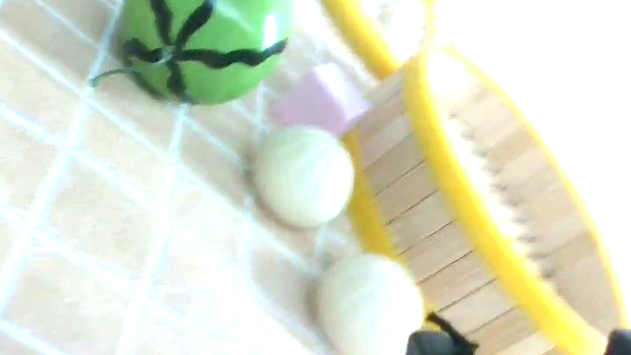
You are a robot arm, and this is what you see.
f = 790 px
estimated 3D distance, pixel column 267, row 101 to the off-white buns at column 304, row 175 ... 85 mm
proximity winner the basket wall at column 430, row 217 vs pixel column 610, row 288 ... the basket wall at column 430, row 217
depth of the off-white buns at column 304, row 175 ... 361 mm
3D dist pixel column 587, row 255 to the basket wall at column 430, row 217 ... 210 mm
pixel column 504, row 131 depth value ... 594 mm
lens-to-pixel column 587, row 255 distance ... 576 mm
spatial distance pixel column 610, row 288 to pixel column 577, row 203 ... 67 mm
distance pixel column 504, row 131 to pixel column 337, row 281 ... 284 mm
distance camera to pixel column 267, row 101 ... 433 mm
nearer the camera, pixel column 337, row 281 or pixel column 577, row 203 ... pixel column 337, row 281
